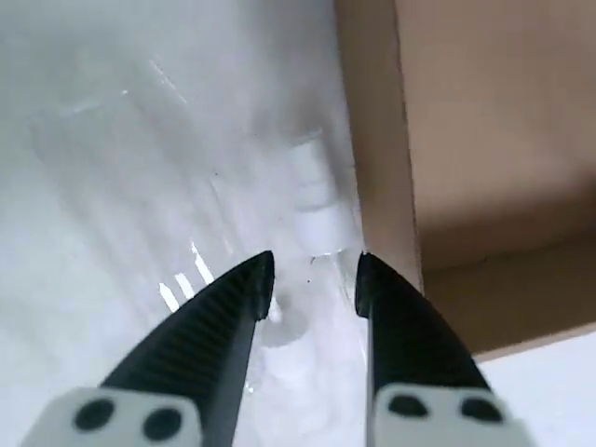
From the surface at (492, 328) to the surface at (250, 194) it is 0.103 meters.
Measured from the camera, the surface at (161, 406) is 0.074 meters away.
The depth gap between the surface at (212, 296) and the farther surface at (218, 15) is 0.031 meters.
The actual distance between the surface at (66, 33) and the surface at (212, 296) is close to 0.101 meters.
